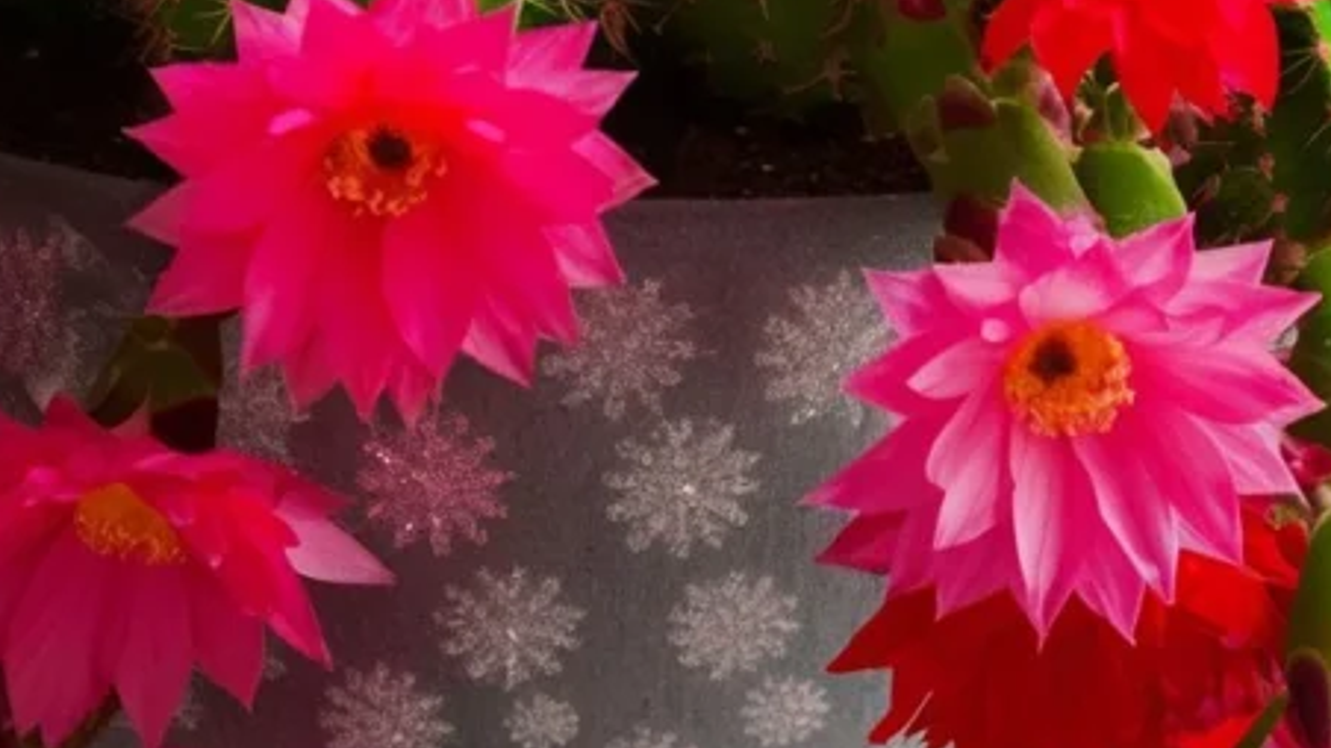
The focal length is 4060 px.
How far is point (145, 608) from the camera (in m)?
0.689
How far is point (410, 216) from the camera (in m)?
0.662
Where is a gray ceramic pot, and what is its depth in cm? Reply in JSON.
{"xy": [519, 605], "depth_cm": 74.1}
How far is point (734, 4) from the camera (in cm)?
71.9
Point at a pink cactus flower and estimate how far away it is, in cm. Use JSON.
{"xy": [390, 187], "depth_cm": 66.1}
